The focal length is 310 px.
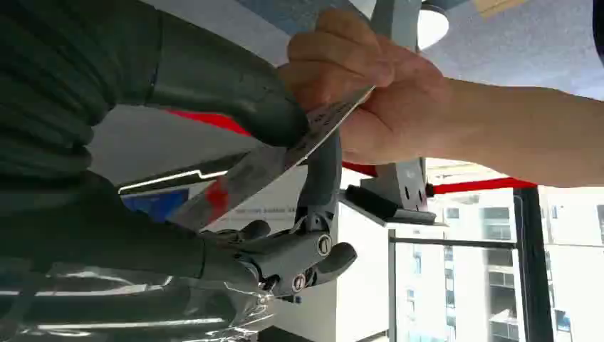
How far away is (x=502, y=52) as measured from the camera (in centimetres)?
187.2

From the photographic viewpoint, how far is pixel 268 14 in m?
1.611

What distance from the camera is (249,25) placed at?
1706 mm

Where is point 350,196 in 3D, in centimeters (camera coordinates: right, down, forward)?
(16.4, 8.0, 106.6)

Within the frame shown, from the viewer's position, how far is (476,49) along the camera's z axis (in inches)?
73.24

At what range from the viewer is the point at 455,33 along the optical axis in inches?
67.59

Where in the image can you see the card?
[285,152]

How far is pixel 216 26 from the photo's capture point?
1.730m

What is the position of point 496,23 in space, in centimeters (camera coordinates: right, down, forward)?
(103.8, -79.8, 162.8)

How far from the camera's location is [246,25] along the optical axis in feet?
5.600

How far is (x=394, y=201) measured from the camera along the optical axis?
3.448 ft
